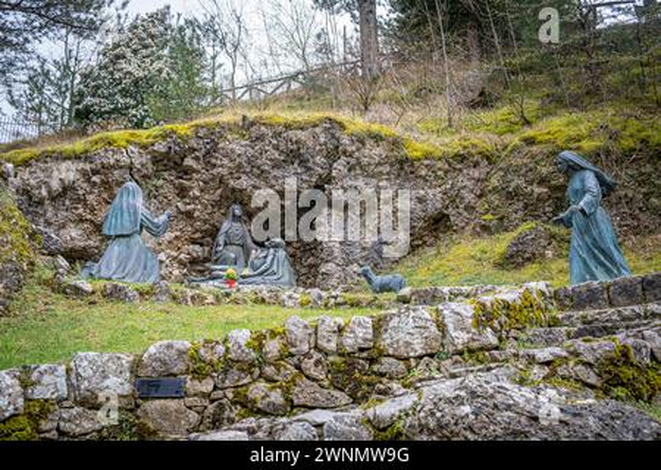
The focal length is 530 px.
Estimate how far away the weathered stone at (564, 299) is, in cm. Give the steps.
Edge pixels: (564, 286), (564, 310)
Physical size ≈ 31.0 cm
Size in the image = 310 - 286 = 24 px
Depth = focal length * physical size / size in the image = 530 * 31.0 / 24 = 684.6 cm
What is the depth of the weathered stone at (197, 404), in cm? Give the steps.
Edge pixels: (183, 399), (208, 404)
Physical size ≈ 22.2 cm
Size in the image = sqrt((208 - 183)^2 + (404 - 399)^2) = 25 px
Depth = focal length * physical size / size in the image = 530 * 22.2 / 25 = 470.6 cm
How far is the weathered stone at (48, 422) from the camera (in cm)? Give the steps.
Edge pixels: (56, 407), (52, 436)
Physical size ≈ 24.5 cm
Size in the image = sqrt((56 - 52)^2 + (436 - 407)^2) = 29 px
Depth = focal length * physical size / size in the image = 530 * 24.5 / 29 = 447.8 cm
